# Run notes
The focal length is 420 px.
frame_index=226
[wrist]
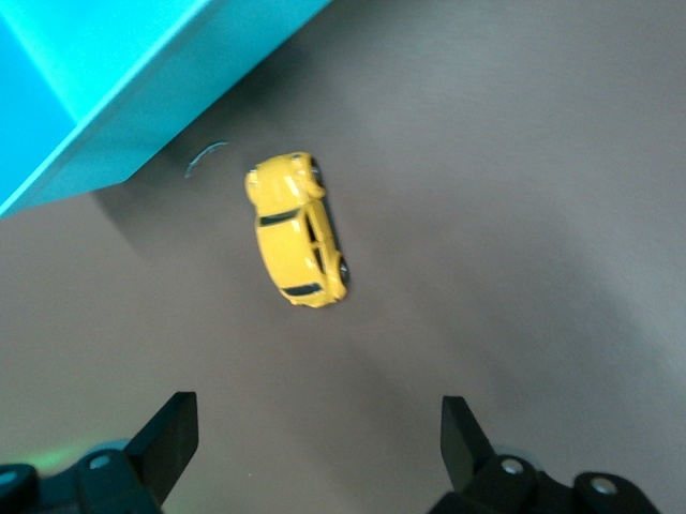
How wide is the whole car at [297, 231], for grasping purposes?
It's about 4.9 centimetres across.
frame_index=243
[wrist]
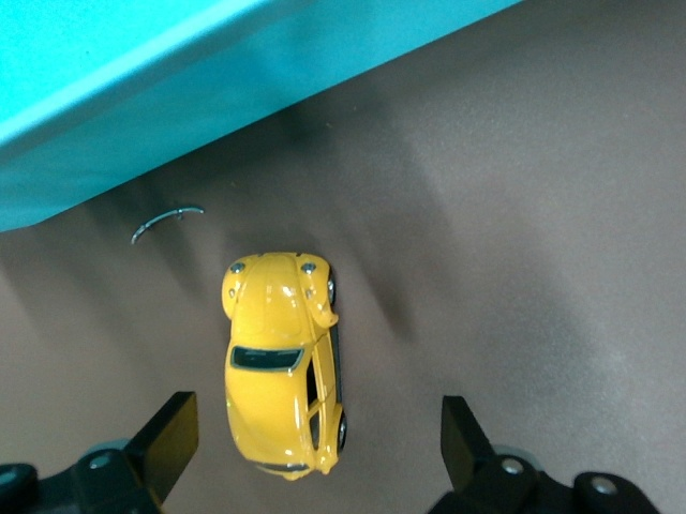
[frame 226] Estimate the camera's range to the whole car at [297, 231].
Estimated at 26.0 centimetres.
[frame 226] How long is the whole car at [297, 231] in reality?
Maybe 10.4 centimetres.
